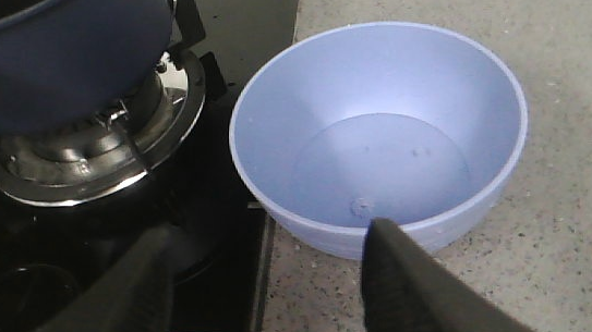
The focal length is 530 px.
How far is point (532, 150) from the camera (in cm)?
32.7
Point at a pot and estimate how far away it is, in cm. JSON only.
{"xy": [45, 19], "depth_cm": 28.5}
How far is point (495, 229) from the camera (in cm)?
29.6
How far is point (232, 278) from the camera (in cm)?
30.6
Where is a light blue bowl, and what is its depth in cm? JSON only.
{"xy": [391, 120], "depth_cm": 34.2}
